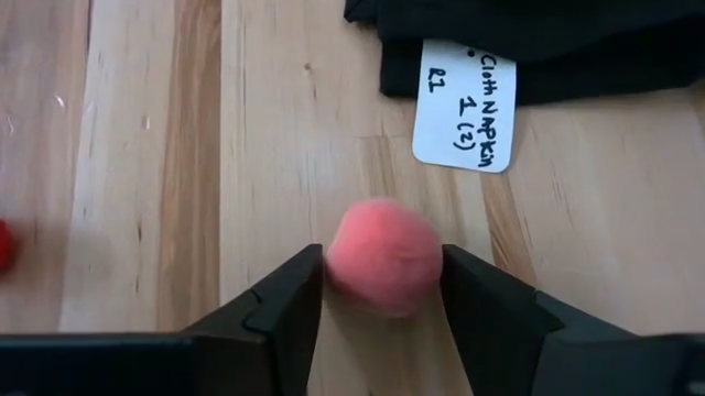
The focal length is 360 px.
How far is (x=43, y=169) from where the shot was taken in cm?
11.3

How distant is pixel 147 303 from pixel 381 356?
0.242 feet

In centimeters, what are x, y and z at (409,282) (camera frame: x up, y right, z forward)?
(-1.9, 1.3, 8.3)

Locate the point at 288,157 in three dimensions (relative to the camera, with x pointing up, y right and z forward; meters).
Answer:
(0.015, -0.023, 0.123)

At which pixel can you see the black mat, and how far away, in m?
(529, 44), 0.130 m

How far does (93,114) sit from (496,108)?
0.14m

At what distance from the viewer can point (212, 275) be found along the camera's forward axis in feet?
0.37

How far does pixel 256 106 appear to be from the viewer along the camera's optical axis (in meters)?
0.13

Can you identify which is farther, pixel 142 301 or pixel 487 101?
pixel 487 101

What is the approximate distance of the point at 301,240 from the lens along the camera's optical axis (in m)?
0.12

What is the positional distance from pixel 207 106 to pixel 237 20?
3.7 cm

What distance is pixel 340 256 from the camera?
9.0 centimetres

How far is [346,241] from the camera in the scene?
0.290 ft

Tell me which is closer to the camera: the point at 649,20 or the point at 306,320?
the point at 306,320

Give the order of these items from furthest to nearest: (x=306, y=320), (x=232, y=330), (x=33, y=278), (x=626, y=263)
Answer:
1. (x=626, y=263)
2. (x=33, y=278)
3. (x=306, y=320)
4. (x=232, y=330)

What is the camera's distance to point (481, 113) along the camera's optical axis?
127mm

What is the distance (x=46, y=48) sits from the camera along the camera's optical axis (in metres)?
0.12

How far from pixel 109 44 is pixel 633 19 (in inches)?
7.23
